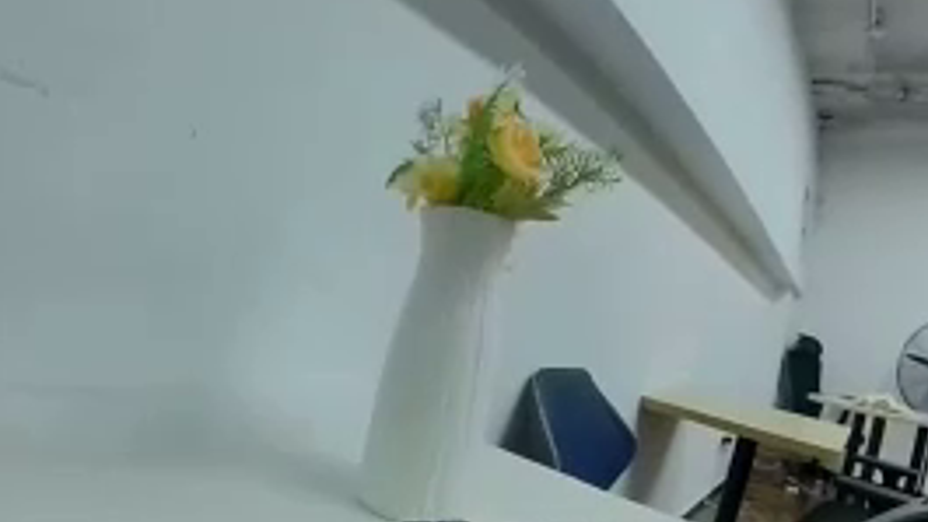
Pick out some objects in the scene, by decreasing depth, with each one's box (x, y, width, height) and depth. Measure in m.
blue chair: [504, 368, 133, 122], 1.052 m
white vase: [361, 207, 157, 315], 0.370 m
yellow flower bouquet: [389, 70, 231, 151], 0.357 m

